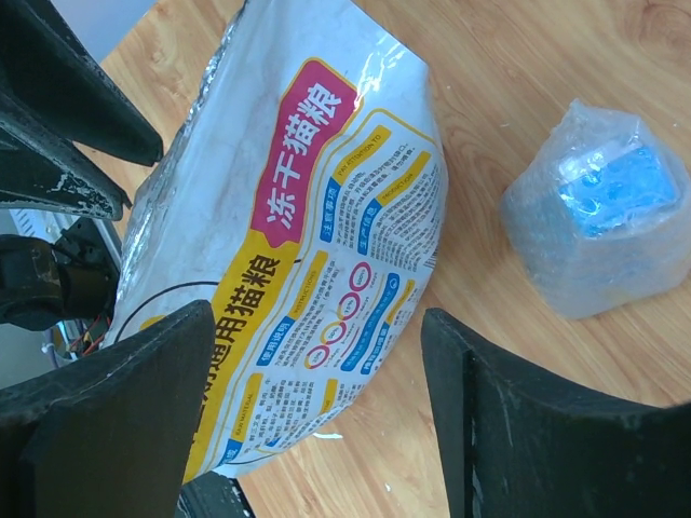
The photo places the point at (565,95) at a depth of 393 mm.
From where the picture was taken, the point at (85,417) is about 73 mm away.
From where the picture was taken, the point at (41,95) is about 163 mm away.
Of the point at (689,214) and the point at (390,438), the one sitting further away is the point at (390,438).
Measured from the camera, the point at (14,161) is 142 mm away.
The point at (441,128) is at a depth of 429 mm.
